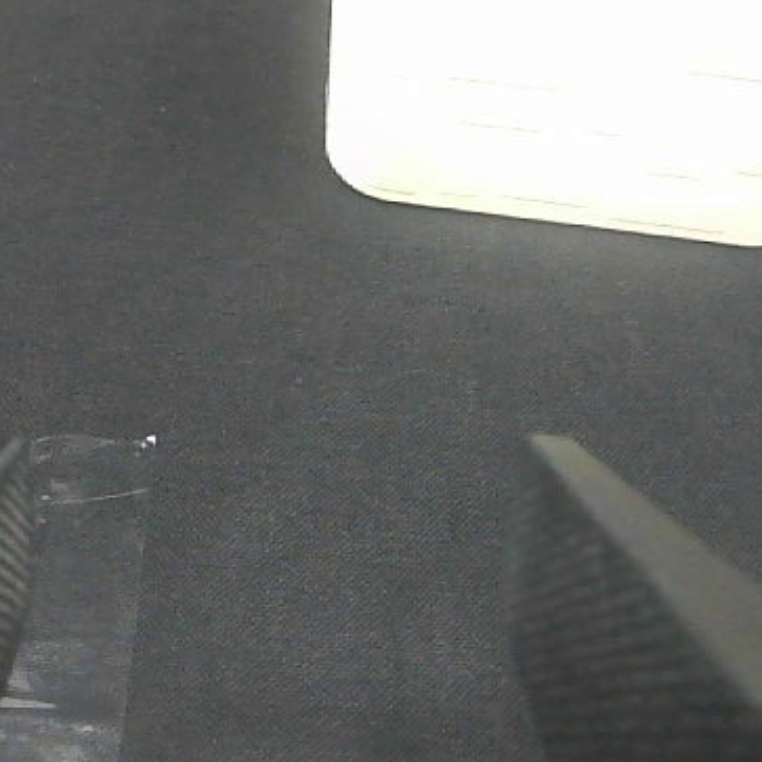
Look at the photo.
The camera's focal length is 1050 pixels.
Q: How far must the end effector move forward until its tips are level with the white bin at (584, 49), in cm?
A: roughly 27.7cm
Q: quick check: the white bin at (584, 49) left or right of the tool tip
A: right
